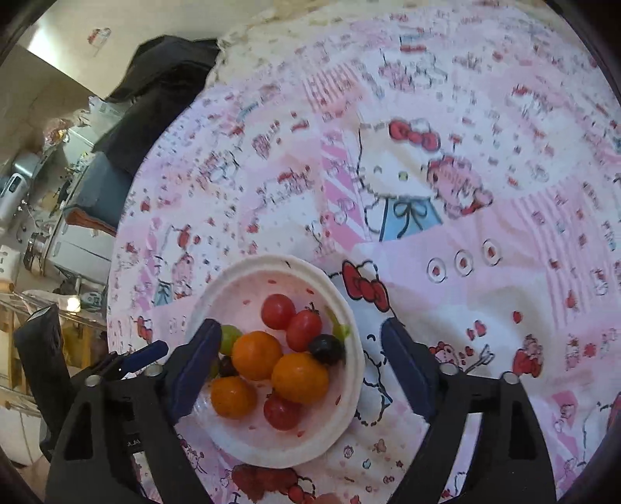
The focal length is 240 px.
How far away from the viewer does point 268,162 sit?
0.296 m

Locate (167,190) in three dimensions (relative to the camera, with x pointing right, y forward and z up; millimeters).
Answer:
(-252, 391, 127)

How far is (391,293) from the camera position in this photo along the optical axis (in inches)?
6.19

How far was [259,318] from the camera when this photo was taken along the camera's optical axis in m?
0.231

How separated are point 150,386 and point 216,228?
0.832 feet

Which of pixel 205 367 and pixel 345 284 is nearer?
pixel 205 367

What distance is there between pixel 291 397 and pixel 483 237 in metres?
0.184

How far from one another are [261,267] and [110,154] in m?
0.562

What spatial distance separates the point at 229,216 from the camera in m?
0.290

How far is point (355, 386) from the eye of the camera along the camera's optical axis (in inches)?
5.68

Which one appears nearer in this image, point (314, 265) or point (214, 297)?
point (314, 265)

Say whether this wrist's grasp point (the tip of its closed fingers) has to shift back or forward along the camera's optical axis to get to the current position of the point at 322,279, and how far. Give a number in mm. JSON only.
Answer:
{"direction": "forward", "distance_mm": 56}

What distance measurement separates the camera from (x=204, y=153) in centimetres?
39.2

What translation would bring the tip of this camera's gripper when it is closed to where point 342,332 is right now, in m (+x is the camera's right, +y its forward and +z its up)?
(0.030, 0.041, -0.019)

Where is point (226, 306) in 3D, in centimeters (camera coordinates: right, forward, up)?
(-8.1, 24.7, -5.3)

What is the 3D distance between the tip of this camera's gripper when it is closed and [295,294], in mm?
83

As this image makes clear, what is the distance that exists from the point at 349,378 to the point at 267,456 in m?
0.105

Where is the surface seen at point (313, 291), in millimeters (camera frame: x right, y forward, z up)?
(11, 198, -28)

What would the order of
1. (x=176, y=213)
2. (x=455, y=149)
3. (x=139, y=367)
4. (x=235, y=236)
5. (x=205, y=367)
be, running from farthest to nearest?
(x=176, y=213) > (x=235, y=236) > (x=139, y=367) > (x=455, y=149) > (x=205, y=367)

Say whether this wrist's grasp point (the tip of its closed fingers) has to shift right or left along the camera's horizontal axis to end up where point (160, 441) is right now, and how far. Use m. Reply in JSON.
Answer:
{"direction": "left", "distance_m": 0.038}

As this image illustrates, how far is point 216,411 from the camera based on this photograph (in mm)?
181

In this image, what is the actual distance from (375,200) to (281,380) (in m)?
0.164

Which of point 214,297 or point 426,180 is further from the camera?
point 214,297

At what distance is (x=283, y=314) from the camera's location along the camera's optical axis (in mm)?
196

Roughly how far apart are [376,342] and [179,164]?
46.2 cm

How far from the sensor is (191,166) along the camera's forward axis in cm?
39.2

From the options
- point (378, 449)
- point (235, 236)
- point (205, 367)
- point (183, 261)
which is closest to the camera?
point (205, 367)
